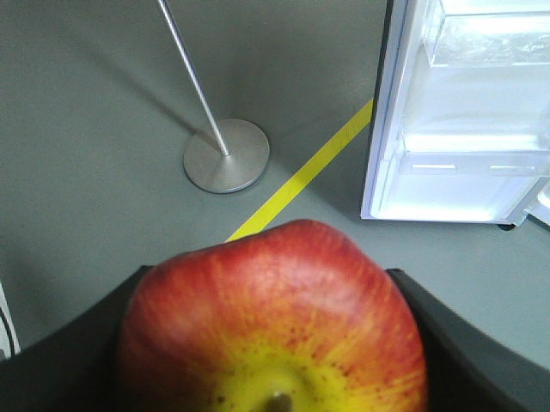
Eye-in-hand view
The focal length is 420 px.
<question>When you look at this photo, can you tell me which of the two, the spot at <194, 295> or the thin metal pole at pixel <193, 77>, is positioned farther away from the camera that took it? Answer in JSON.</question>
<answer>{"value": "thin metal pole at pixel <193, 77>"}</answer>
<question>When you look at this photo, can you tell me which of the two, the spot at <289, 78> or the spot at <498, 107>, is positioned farther away from the camera that took it? Answer in JSON.</question>
<answer>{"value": "spot at <289, 78>"}</answer>
<question>When you look at this photo, can you tell me which of the two, the spot at <93, 67> or the spot at <45, 160>, is positioned farther away from the camera that took it? Answer in JSON.</question>
<answer>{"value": "spot at <93, 67>"}</answer>
<question>Would the spot at <71, 142> be more than 0.7 meters from the camera in this shot? Answer in JSON.</question>
<answer>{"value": true}</answer>
<question>Find the depth of the spot at <316, 51>. Answer in m. Answer in JSON.</question>
<answer>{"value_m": 1.6}</answer>
<question>Could you tell me how far apart the spot at <498, 107> and the thin metal pole at pixel <193, 77> really are (m)? Answer in JSON.</question>
<answer>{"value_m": 0.7}</answer>
